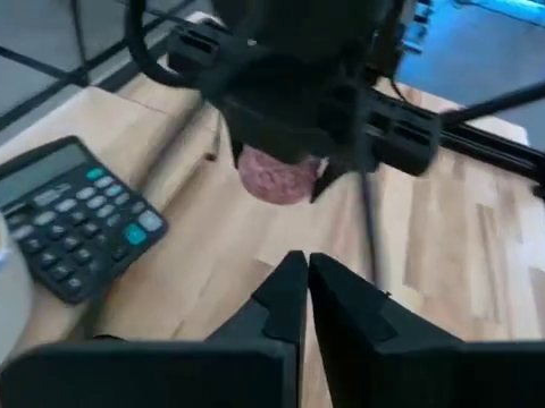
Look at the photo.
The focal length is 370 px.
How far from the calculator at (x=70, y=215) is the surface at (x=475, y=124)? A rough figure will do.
776 mm.
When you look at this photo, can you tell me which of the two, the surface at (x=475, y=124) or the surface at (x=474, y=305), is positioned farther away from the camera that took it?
The surface at (x=475, y=124).
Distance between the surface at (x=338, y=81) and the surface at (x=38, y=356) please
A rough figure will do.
201 mm.
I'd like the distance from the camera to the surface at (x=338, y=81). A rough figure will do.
207 mm.
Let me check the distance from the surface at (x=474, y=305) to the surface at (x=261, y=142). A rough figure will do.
421 mm.
